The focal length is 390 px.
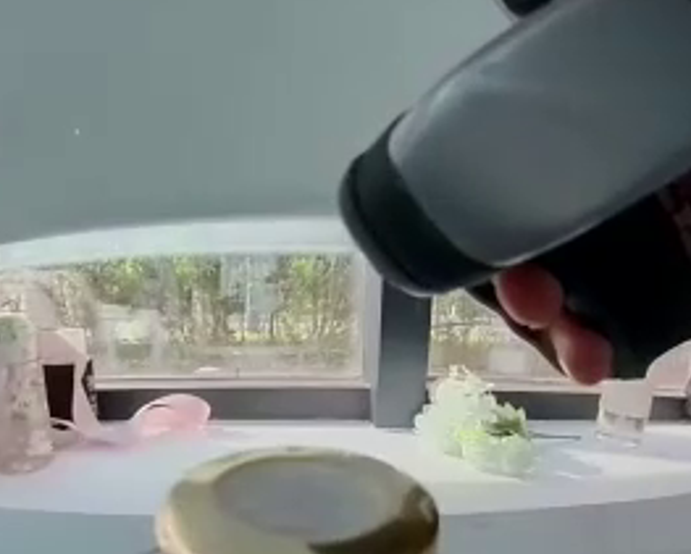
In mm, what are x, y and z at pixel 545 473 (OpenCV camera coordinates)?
(254, 221, 428)

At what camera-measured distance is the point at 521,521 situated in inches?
13.17

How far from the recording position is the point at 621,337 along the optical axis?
0.09 meters

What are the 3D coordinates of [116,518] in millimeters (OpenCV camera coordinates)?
(-206, 205, 270)

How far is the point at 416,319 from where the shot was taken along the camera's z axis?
606 mm

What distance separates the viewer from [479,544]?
323 millimetres

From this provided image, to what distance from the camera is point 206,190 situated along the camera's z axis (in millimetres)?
525

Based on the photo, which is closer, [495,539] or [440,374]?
[495,539]

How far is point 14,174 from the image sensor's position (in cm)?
48.5

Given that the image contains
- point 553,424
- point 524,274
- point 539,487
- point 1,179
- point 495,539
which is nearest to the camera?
point 524,274

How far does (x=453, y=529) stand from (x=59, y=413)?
514 mm

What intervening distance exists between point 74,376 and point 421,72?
25.34 inches

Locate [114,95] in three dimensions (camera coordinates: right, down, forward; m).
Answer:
(-0.303, -0.274, 0.517)

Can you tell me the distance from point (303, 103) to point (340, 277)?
0.32 metres

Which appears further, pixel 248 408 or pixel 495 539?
pixel 248 408

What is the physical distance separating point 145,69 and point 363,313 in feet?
1.64

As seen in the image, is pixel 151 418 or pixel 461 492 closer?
pixel 461 492

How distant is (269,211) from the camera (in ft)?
1.75

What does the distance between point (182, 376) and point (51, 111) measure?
1.575ft

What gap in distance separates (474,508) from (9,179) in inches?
28.96

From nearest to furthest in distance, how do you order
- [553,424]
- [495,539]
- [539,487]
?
[495,539], [539,487], [553,424]

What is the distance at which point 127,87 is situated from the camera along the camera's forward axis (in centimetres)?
52.1

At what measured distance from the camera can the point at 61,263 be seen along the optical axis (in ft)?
2.36
